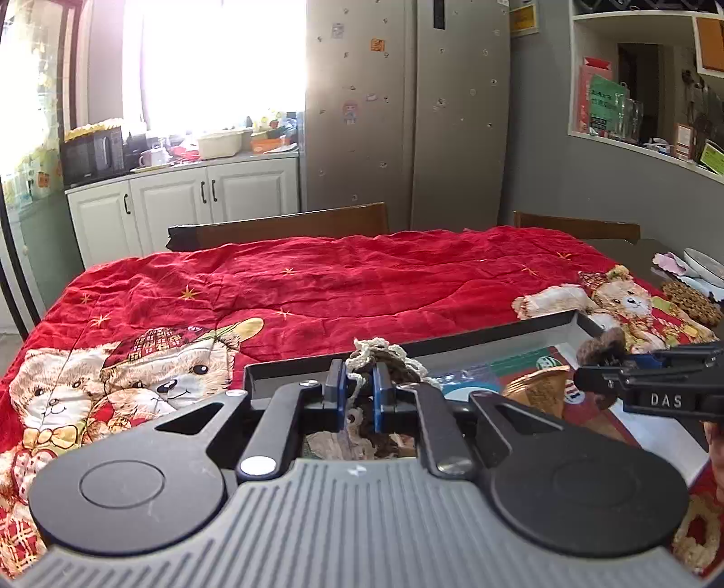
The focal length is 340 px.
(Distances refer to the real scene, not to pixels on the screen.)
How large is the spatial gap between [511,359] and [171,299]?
382 mm

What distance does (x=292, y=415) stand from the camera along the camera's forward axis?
0.08 meters

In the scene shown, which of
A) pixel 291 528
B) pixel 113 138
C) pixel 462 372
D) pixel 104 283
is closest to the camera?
pixel 291 528

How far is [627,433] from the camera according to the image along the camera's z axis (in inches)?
7.52

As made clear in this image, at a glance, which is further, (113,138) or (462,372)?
(113,138)

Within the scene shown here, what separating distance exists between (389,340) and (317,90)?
1140 mm

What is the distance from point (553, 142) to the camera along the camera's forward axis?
1153mm

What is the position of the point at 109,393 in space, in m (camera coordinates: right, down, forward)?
(-0.229, 0.098, 0.236)

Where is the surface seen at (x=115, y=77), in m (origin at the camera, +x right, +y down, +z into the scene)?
(-1.524, -1.318, 1.374)

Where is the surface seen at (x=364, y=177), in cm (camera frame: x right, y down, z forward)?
(2.6, -44.4, 131.9)

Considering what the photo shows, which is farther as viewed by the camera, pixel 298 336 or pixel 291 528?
pixel 298 336

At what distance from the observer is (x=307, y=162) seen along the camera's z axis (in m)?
1.24

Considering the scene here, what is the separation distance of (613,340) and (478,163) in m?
1.38

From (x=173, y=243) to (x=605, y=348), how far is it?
706 mm

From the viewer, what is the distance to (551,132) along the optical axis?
1148mm

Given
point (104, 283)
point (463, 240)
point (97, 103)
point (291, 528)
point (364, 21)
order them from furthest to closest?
point (97, 103), point (364, 21), point (463, 240), point (104, 283), point (291, 528)

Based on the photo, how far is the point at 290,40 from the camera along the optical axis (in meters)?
1.62

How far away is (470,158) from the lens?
4.489 feet

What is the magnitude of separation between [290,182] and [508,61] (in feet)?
4.03

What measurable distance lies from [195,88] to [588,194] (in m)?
2.17

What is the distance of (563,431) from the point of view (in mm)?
64

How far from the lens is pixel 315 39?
3.316 ft
